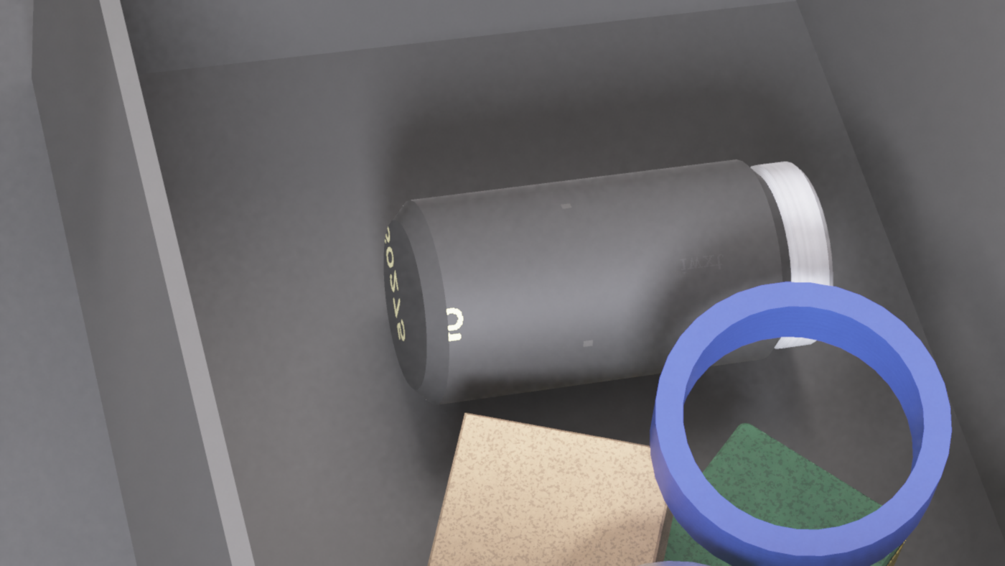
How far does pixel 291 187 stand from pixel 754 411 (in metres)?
0.18

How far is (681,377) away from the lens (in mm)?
1024

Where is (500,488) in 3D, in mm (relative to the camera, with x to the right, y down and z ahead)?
(-1, 65, 1037)

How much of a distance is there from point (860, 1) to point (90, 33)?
310mm

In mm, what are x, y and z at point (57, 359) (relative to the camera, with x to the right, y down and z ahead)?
(-153, 26, 1113)

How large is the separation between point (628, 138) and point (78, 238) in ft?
0.70

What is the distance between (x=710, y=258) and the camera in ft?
3.58

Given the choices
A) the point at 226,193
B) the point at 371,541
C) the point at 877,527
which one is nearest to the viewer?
the point at 877,527

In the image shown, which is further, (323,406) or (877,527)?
(323,406)

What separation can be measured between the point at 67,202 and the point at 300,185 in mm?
88

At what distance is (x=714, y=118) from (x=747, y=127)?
1.3 centimetres

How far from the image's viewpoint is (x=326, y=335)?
1130mm

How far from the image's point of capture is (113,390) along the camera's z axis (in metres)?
1.07

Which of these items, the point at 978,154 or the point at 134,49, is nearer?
the point at 978,154

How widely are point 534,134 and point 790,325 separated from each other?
180mm

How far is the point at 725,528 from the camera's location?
1.00m

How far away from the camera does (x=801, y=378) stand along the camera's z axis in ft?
3.76

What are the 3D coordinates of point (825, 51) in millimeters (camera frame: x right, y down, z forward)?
(122, -87, 1226)

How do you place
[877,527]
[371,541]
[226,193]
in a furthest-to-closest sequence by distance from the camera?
[226,193] > [371,541] > [877,527]

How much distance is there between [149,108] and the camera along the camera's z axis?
117.8cm

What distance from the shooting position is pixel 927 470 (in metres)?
1.01

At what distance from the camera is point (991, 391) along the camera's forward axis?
3.652 feet
